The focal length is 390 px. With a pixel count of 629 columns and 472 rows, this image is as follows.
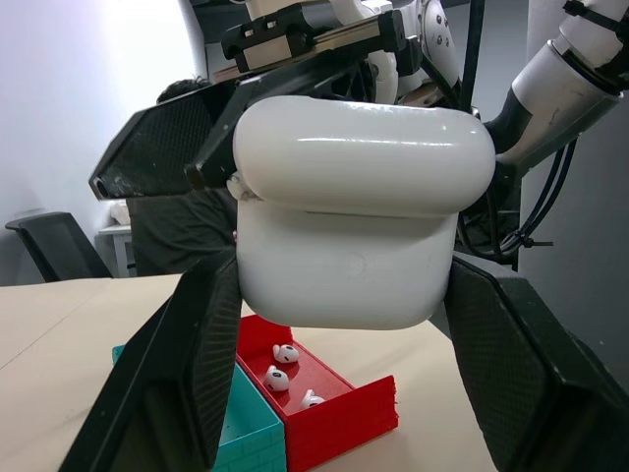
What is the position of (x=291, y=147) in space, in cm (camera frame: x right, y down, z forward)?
(-0.3, -1.6, 6.9)

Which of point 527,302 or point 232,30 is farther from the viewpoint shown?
point 232,30

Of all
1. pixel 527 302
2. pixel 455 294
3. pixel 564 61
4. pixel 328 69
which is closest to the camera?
pixel 527 302

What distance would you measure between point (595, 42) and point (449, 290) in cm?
26.7

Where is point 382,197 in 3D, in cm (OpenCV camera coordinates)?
(1.4, -0.8, 7.3)

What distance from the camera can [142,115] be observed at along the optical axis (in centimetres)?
10.4

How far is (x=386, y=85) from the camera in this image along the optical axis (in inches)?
6.36

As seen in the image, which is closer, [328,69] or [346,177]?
[346,177]

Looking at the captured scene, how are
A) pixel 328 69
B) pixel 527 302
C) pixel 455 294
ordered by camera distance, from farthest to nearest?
1. pixel 328 69
2. pixel 455 294
3. pixel 527 302

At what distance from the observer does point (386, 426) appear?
0.247 metres

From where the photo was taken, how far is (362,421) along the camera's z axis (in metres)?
0.235

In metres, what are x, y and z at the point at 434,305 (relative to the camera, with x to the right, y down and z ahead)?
(0.028, 0.015, 0.087)

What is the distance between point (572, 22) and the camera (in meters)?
0.258

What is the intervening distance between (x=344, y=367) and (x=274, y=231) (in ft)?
0.946

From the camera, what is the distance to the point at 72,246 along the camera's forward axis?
100.5cm

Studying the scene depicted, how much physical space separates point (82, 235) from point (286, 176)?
1211mm

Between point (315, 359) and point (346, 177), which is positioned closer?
point (346, 177)

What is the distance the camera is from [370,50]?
0.124m

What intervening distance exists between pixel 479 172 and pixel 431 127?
0.012 m

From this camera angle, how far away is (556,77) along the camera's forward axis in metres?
0.277

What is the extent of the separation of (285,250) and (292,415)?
0.517 ft

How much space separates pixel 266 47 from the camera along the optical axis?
0.130 meters

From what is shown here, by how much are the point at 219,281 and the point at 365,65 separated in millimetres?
102
